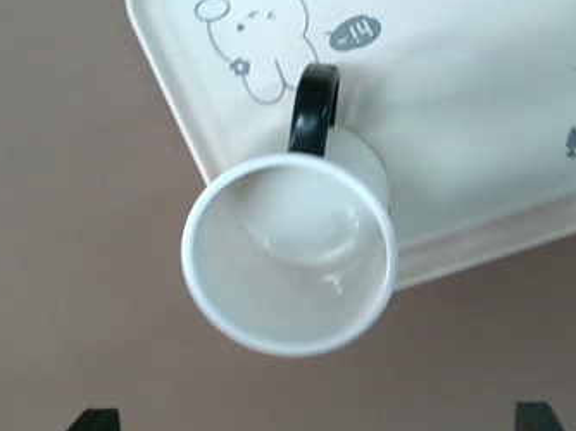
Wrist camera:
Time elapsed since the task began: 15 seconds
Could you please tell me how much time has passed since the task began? 15 seconds
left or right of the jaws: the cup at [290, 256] Going by the photo, left.
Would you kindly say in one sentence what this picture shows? A white mug with a black handle sits at the edge of a pale tray decorated with a cartoon animal, on a brownish surface.
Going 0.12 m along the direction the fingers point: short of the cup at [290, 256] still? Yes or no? yes
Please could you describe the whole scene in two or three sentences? An empty white mug with a black handle is tilted towards the camera near the edge of a pale tray. The tray has a grey line drawing of a cartoon animal and a speech bubble, and it rests on a plain brownish surface. Two dark gripper tips are visible at the bottom corners of the view.
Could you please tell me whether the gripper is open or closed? The gripper looks open, with its two dark tips spread wide apart.
